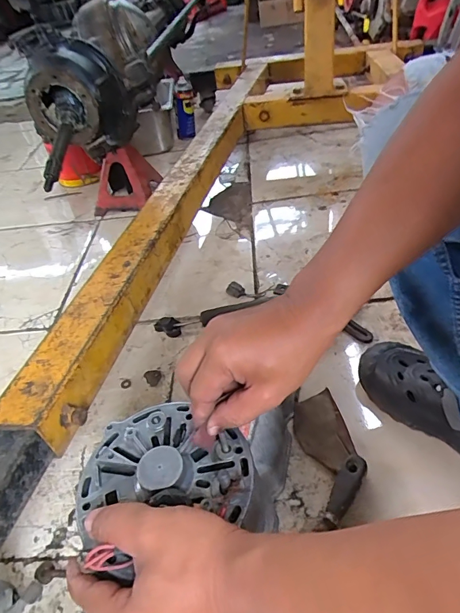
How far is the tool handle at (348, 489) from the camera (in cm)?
51.1
